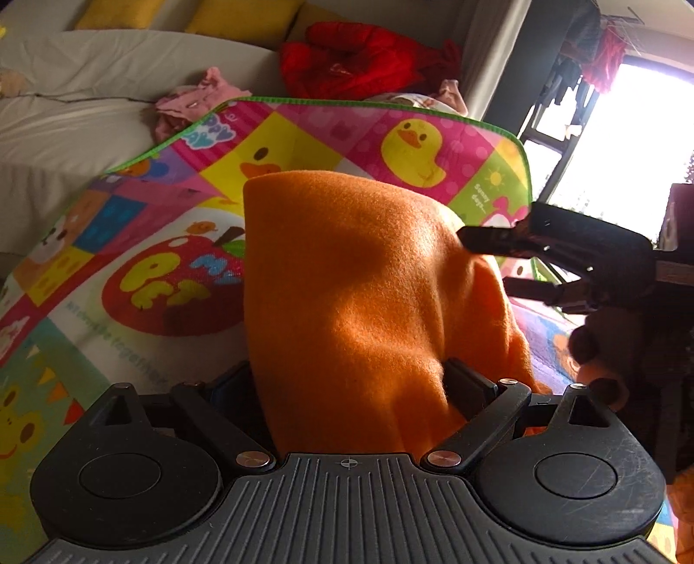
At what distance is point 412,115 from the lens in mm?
514

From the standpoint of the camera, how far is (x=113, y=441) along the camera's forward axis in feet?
0.184

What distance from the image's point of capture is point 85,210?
358mm

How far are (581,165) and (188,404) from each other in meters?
3.133

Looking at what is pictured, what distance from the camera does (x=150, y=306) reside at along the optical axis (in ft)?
0.588

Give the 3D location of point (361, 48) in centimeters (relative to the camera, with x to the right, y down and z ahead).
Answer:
(4.3, -72.8, 79.6)

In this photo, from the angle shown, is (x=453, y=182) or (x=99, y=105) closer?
(x=453, y=182)

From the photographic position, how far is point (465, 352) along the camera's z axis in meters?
0.141

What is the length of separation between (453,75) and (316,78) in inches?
16.69

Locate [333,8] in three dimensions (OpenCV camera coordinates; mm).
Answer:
(-52, -1080, 907)

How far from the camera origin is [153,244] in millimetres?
246

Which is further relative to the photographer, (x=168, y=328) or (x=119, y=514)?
(x=168, y=328)

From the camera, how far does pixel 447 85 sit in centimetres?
76.7

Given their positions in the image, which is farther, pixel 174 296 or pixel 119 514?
pixel 174 296

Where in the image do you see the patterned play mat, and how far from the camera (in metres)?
(152, 260), 0.220 metres

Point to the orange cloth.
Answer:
(347, 282)

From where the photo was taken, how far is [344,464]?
0.060 meters

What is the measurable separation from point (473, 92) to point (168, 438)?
41.22 inches

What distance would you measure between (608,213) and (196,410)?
285.3 centimetres
